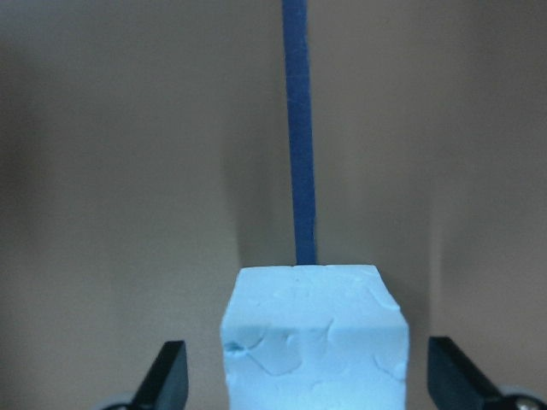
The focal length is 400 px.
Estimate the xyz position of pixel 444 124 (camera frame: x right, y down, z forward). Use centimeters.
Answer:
(7.0, -3.4, 16.5)

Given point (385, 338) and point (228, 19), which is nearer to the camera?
point (385, 338)

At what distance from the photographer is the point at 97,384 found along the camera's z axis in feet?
0.657

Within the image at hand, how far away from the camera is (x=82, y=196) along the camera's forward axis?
182mm

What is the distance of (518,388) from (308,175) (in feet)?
0.459

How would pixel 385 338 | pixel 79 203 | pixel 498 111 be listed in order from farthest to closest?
pixel 79 203, pixel 498 111, pixel 385 338

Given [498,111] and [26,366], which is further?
[26,366]

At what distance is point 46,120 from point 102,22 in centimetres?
5.0

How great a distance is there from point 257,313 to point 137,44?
122 millimetres

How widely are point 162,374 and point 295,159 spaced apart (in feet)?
0.321

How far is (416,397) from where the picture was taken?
0.619ft

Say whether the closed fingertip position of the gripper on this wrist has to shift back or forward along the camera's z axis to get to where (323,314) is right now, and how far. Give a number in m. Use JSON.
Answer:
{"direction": "back", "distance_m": 0.030}

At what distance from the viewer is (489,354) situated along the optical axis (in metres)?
0.182

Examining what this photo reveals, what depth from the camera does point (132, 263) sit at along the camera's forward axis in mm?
187

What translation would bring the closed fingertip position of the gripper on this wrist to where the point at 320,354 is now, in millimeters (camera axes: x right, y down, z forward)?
(2, -12, -38)

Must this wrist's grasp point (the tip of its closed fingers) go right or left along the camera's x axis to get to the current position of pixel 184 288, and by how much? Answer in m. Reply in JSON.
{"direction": "left", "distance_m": 0.055}

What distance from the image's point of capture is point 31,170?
18.2 cm

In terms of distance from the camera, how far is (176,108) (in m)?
0.172

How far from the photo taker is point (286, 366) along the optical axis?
12.4 centimetres

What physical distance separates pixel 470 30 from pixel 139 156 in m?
0.147

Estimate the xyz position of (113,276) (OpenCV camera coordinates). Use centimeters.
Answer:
(-7.7, 3.4, 18.9)

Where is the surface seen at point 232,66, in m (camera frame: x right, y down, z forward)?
(-0.018, -0.058, 0.167)

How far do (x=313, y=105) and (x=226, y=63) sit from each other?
4.1 cm

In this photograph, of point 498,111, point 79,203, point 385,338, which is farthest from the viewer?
point 79,203

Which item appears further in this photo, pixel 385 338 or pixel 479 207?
pixel 479 207

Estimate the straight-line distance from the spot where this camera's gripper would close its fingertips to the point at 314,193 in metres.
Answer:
0.064

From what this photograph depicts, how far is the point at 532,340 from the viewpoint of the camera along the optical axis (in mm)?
179
